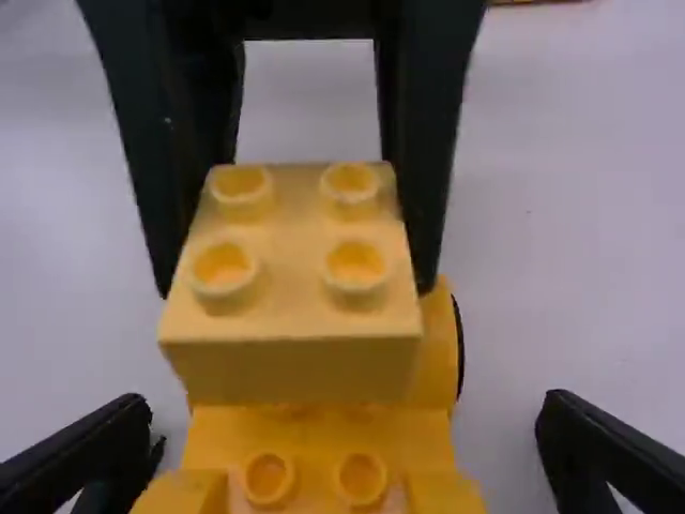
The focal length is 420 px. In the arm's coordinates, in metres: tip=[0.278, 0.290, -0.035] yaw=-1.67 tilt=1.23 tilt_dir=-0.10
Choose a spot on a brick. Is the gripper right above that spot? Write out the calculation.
Brick: pixel (294, 311)
Where the gripper would land: (346, 415)
Gap right in the picture ≈ -0.006 m
Gap up in the picture ≈ -0.009 m, ignoring height (the point only appears above the landing spot because of the viewpoint)
Picture right, in the arm's axes = (cos(yaw), sin(yaw)) = (cos(-1.67), sin(-1.67)) = (-0.099, -0.995)
Picture up, in the arm's axes = (-sin(yaw), cos(yaw)) = (0.995, -0.099)
Move = gap right · picture right + gap up · picture up = -0.006 · (-0.099, -0.995) + (-0.009) · (0.995, -0.099) = (-0.008, 0.007) m
Goal = tip + move = (0.278, 0.290) + (-0.008, 0.007) = (0.270, 0.297) m
Length of the move = √((-0.008)² + 0.007²) = 0.011 m
Lined up (within 0.02 m)? 0.011 < 0.02, so yes
